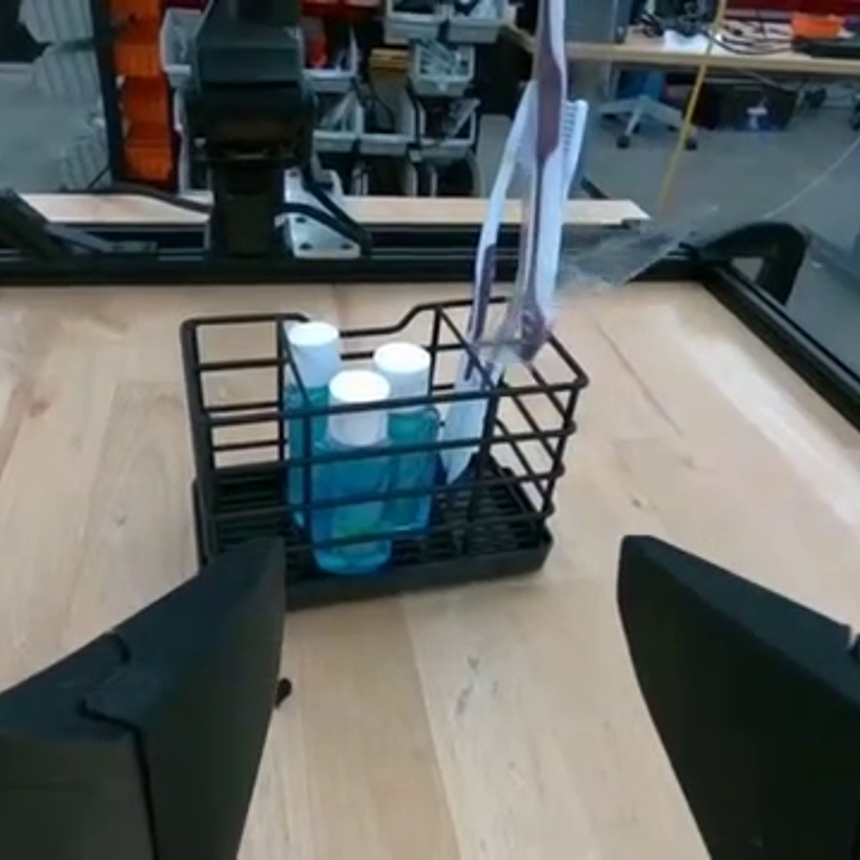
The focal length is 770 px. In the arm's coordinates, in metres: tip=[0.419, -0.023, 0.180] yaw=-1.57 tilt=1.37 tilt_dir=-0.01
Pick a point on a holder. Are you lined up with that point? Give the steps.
Holder: pixel (378, 455)
Where the gripper would land if it went straight down: below the picture
Error right in the picture ≈ -0.006 m
Error up in the picture ≈ 0.156 m
Picture right, in the arm's axes = (cos(yaw), sin(yaw)) = (cos(-1.57), sin(-1.57)) = (0.001, -1.000)
Picture up, in the arm's axes = (-sin(yaw), cos(yaw)) = (1.000, 0.001)
Move = error right × picture right + error up × picture up = -0.006 × (0.001, -1.000) + 0.156 × (1.000, 0.001) = (0.156, 0.006) m
Goal = tip + move = (0.419, -0.023) + (0.156, 0.006) = (0.575, -0.017) m
Distance to move = √(0.156² + 0.006²) = 0.156 m
Lined up (within 0.02 m)? 0.156 ≥ 0.02, so no
